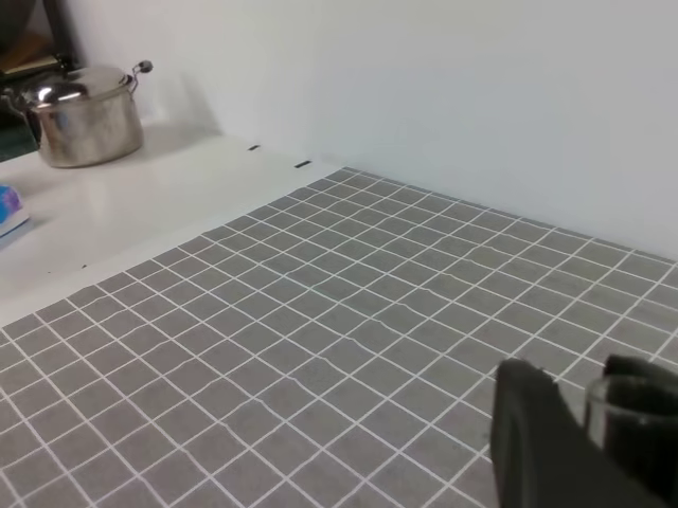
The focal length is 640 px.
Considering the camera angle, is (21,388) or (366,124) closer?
(21,388)

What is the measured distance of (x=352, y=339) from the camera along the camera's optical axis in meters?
0.641

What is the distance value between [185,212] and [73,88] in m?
0.397

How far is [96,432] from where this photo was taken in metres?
0.557

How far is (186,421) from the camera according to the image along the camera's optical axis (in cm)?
55.8

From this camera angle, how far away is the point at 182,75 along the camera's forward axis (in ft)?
4.282

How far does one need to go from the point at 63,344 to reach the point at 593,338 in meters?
0.531

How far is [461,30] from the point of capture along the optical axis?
79.0 cm

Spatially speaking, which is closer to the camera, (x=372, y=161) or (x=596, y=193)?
(x=596, y=193)

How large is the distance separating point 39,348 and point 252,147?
63.4 centimetres

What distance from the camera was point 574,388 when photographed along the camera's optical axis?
54.9cm

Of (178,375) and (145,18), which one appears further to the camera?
(145,18)

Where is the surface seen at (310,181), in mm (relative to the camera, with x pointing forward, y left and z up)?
(1011, 27, 142)

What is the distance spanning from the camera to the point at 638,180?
70.9 cm

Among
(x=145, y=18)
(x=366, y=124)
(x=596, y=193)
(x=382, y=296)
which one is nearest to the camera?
(x=382, y=296)

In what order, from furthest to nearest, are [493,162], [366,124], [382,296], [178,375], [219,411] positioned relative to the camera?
[366,124] > [493,162] > [382,296] > [178,375] > [219,411]

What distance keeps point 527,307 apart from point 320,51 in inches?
21.23

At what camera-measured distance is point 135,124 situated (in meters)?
1.261

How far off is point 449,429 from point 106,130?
3.056 ft

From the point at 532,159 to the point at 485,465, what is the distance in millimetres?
437

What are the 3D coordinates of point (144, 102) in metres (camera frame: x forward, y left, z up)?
(1.469, 0.416, 0.384)

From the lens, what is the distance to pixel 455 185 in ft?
2.950

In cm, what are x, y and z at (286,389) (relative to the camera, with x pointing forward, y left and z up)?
(58.3, 3.8, -10.7)
